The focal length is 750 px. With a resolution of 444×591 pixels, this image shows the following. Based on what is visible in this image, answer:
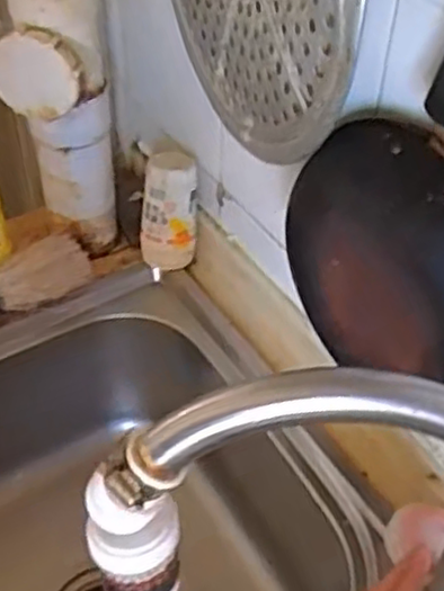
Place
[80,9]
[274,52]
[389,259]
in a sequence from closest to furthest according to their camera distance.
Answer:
1. [389,259]
2. [274,52]
3. [80,9]

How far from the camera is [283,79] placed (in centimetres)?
52.6

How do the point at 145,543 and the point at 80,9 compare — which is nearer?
the point at 145,543

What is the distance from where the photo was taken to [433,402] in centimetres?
32.2

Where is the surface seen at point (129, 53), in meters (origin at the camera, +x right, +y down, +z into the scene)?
(-0.104, -0.271, 0.824)

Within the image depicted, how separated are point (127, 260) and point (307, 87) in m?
0.363

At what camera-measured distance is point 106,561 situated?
1.212 ft

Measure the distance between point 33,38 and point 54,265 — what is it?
23.5 centimetres

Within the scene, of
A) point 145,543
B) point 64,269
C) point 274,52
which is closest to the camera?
point 145,543

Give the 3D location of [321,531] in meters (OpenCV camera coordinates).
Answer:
(0.108, 0.251, 0.825)

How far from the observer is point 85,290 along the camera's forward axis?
771 millimetres

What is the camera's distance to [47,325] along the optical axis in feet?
2.480

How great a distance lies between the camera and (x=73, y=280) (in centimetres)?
76.5

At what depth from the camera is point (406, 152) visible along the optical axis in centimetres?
44.5

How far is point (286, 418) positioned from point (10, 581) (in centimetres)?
61.8

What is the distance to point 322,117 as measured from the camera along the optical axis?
18.94 inches

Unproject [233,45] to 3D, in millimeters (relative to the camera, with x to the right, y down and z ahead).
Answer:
(9, -201, 586)

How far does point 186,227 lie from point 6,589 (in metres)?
0.420

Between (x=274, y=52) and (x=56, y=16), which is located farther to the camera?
(x=56, y=16)

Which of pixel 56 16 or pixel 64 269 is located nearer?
pixel 56 16

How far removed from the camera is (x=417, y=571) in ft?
1.572

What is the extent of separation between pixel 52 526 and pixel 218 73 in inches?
20.13

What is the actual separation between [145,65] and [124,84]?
35 mm
